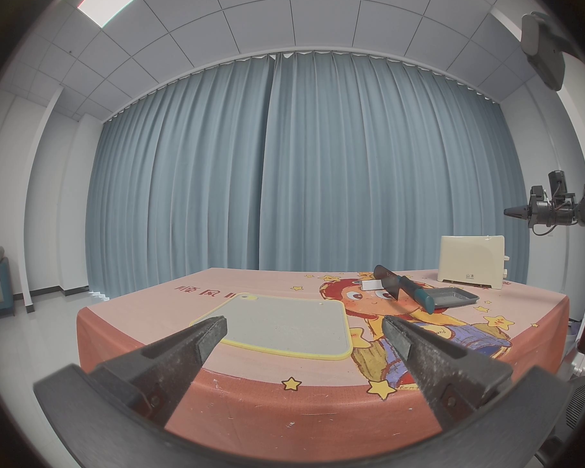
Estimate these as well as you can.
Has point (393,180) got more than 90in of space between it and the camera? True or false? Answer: False.
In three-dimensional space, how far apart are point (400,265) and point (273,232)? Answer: Somewhere around 977mm.
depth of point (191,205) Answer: Maybe 1281mm.
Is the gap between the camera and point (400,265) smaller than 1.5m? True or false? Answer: True.
